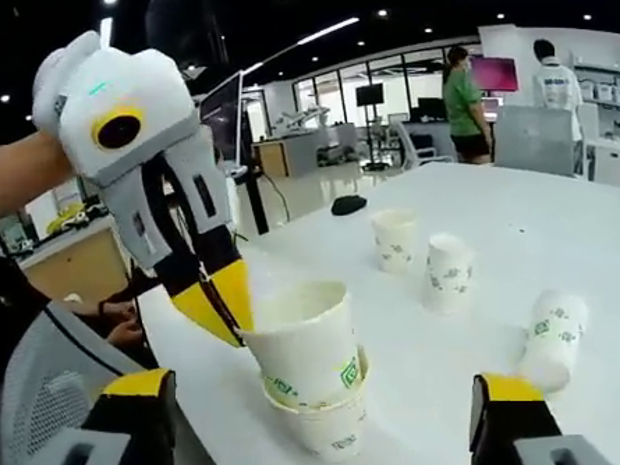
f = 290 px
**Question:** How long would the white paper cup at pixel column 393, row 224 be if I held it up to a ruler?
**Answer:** 96 mm end to end.

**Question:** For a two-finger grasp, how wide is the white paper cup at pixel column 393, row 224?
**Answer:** I'd put it at 61 mm.

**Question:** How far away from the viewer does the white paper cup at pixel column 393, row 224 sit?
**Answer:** Somewhere near 424 mm.

